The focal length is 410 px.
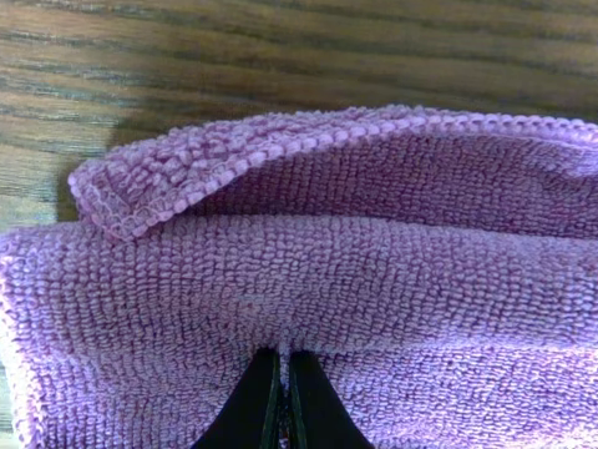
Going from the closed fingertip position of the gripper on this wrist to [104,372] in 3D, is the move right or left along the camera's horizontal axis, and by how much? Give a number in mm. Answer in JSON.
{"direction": "left", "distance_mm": 33}

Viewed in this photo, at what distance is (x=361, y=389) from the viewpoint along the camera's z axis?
93mm

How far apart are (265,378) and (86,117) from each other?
6.1 centimetres

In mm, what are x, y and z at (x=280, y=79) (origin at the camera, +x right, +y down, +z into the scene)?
(-4, -29, 79)

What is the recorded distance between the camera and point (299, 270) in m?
0.074

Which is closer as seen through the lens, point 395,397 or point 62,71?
point 62,71

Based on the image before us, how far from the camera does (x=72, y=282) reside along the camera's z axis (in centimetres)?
6.8

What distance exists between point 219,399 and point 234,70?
0.068 metres

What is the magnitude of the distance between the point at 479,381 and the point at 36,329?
0.095 metres

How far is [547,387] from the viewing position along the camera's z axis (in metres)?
0.100

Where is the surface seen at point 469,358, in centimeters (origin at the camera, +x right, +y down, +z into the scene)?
(3.9, 3.1, 9.4)

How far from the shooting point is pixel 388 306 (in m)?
0.078

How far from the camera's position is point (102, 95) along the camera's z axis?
7.6 cm

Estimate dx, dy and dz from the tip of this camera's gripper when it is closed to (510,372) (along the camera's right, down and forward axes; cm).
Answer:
(5.5, 0.1, 0.2)

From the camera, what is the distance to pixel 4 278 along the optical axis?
2.63 inches

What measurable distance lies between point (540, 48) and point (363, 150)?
0.042 metres

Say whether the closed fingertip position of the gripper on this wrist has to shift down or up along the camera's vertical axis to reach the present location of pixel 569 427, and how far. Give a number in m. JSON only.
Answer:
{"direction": "down", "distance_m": 0.018}

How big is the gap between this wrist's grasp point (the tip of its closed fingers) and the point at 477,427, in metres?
0.053

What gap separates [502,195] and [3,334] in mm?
102

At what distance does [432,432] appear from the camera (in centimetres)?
10.1

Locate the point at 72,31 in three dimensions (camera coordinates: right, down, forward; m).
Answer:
(-0.042, -0.036, 0.072)

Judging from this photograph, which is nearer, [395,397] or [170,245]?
[170,245]

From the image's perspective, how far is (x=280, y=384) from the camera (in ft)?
0.263

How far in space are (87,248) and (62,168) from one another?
0.022 meters

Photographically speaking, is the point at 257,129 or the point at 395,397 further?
the point at 395,397
